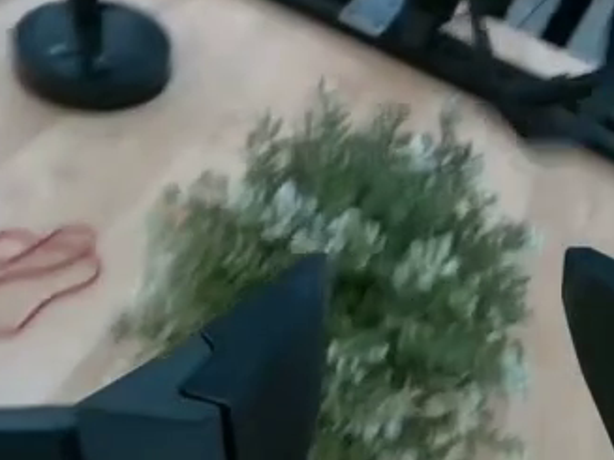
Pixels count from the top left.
Is the gripper more to the left than the plant at <365, 260> is? True or false? False
How far forward along the approach axis does the plant at <365, 260> sit relative to the gripper's fingertips? In m, please. 0.096 metres
